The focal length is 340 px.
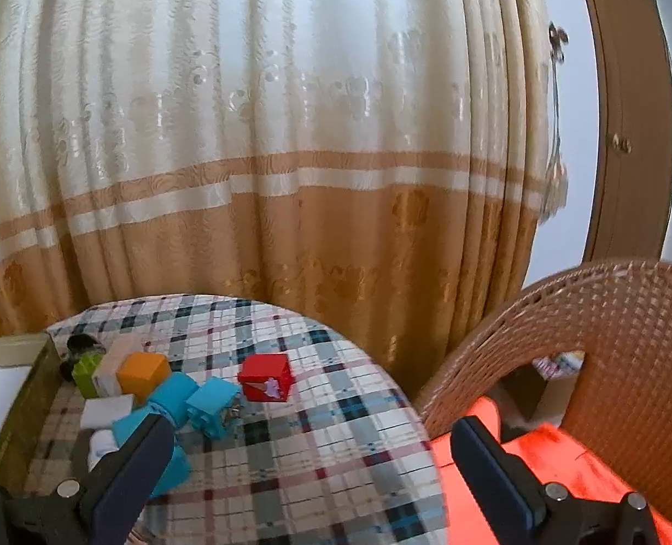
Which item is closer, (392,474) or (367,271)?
(392,474)

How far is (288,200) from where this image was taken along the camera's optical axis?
50.9 centimetres

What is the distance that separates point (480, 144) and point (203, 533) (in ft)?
2.137

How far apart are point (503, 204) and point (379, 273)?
29.6 cm

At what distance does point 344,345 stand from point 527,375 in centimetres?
60.7

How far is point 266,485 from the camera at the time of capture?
193 mm

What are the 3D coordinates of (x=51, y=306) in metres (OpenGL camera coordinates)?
(-0.540, -0.043, -0.470)

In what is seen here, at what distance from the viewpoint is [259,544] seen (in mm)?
150

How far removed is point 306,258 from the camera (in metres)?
0.620

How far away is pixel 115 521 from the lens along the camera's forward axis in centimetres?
5.0

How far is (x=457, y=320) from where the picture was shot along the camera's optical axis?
66.1 centimetres

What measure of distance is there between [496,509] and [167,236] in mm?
514

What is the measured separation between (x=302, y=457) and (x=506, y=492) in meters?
0.187

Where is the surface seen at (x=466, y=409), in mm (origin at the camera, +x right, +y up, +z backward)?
(159, -157, -354)

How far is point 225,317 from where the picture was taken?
0.398 m

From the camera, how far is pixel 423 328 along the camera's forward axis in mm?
709

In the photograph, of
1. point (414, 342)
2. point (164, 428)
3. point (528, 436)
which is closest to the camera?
point (164, 428)

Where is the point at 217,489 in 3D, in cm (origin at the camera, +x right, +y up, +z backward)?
(-8.2, -15.0, -18.8)

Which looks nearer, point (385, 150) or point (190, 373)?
point (190, 373)

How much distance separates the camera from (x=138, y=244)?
0.450 meters

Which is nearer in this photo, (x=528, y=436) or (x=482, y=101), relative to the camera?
(x=528, y=436)

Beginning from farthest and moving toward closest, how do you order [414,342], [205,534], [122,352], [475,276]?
[414,342], [475,276], [122,352], [205,534]

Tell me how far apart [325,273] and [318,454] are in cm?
45.5
